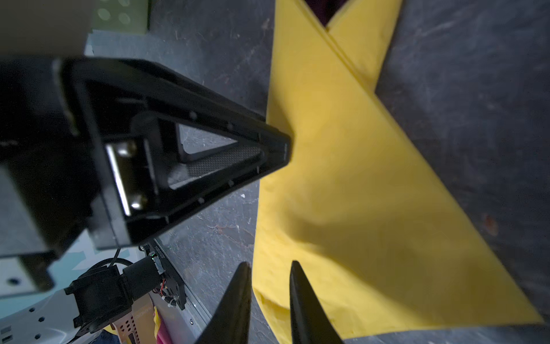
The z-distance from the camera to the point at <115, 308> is 0.312 m.
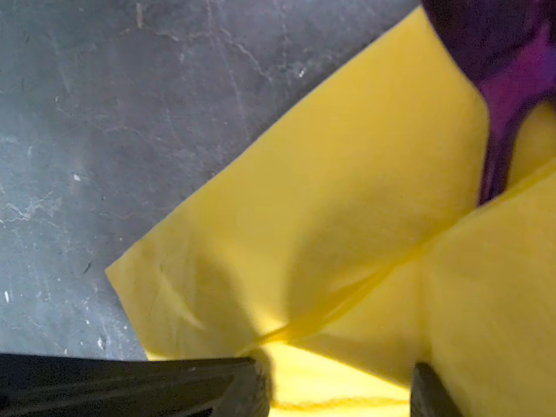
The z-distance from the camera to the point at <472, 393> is 0.077 m.
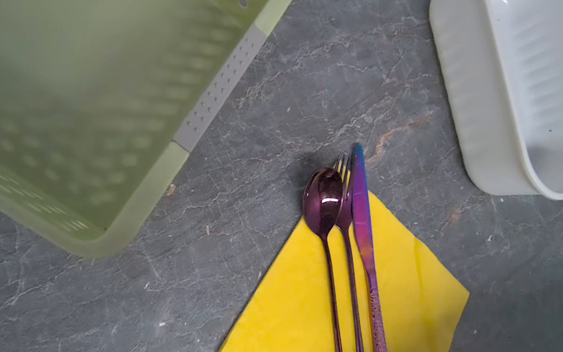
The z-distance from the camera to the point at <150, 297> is 0.209 m.
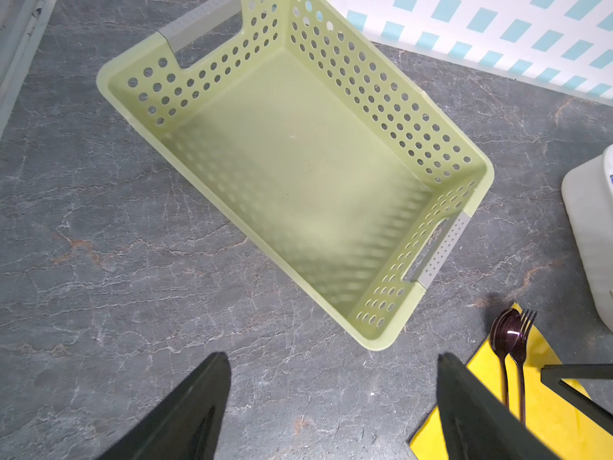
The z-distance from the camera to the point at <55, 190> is 0.267 m.
